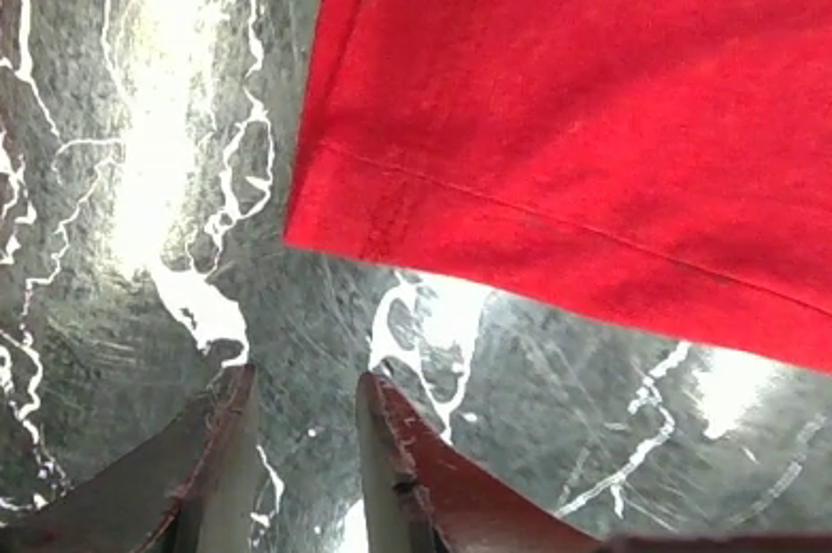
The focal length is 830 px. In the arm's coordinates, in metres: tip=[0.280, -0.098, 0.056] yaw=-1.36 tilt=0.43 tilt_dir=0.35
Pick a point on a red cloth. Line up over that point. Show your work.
Red cloth: at (656, 47)
Spot straight below the gripper: (321, 286)
Offset right in the picture: about 0.064 m
Offset up in the picture: about 0.057 m
Picture right, in the arm's axes = (cos(yaw), sin(yaw)) = (cos(-1.36), sin(-1.36)) = (0.209, -0.978)
Picture up, in the arm's axes = (-sin(yaw), cos(yaw)) = (0.978, 0.209)
Move = offset right * picture right + offset up * picture up = 0.064 * (0.209, -0.978) + 0.057 * (0.978, 0.209) = (0.069, -0.051) m
Target = tip + move = (0.280, -0.098) + (0.069, -0.051) = (0.349, -0.149) m
Distance to move = sqrt(0.069^2 + (-0.051)^2) = 0.086 m
Lined up already (within 0.02 m)? 0.086 >= 0.02, so no
